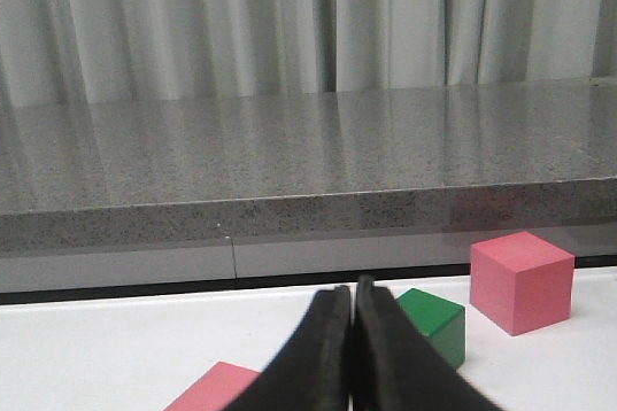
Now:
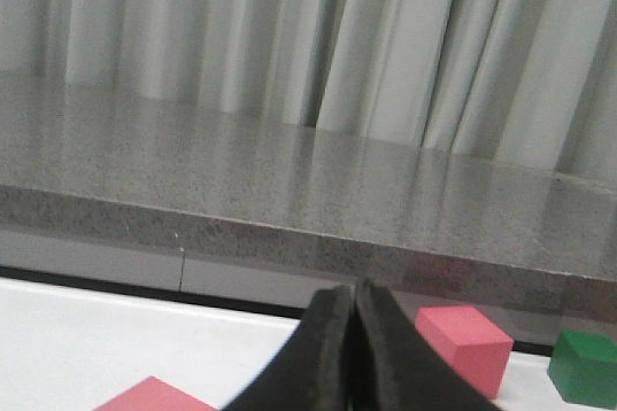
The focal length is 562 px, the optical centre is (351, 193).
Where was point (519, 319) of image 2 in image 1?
[579, 234]
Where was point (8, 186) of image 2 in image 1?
[51, 212]
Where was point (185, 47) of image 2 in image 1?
[191, 43]
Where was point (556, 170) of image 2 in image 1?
[592, 76]
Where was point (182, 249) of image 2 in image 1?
[227, 237]
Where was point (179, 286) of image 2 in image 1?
[235, 273]
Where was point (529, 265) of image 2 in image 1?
[577, 177]
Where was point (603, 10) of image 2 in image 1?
out of view
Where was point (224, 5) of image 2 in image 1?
out of view
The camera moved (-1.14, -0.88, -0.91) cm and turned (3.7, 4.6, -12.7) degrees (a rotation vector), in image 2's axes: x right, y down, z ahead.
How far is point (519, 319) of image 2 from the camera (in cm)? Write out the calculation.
In image 1: (579, 234)
Lens distortion: small
With the camera's turn undone = (579, 234) rotated by (-3.7, -4.6, 12.7) degrees = (512, 312)
Disparity in x = 512 - 519 = -7 px, too small to triangulate
Depth ~ 57.8 cm
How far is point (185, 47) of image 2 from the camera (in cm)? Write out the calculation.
In image 1: (191, 43)
Lens distortion: small
With the camera's turn undone = (191, 43) rotated by (-3.7, -4.6, 12.7) degrees = (178, 41)
Disparity in x = 178 - 185 = -7 px, too small to triangulate
Depth ~ 114.1 cm
